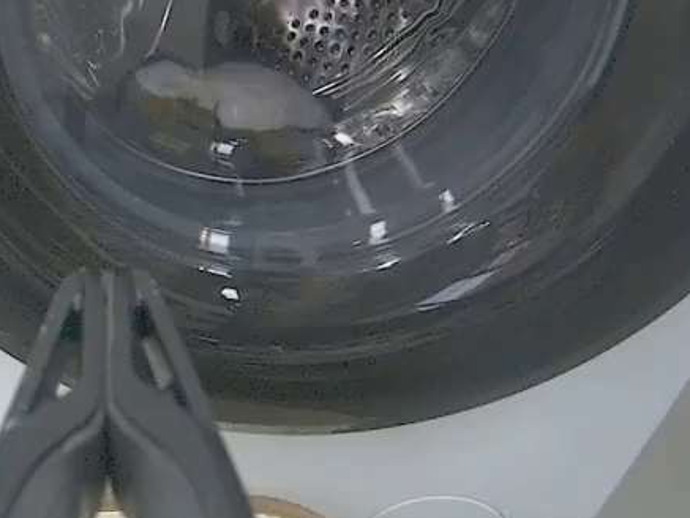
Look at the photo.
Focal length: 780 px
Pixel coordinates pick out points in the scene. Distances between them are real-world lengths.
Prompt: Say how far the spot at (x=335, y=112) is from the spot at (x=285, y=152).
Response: 1.4 in

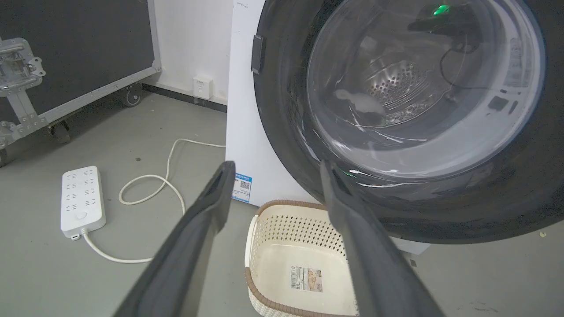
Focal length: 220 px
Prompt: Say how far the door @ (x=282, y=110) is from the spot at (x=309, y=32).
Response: 5.8 in

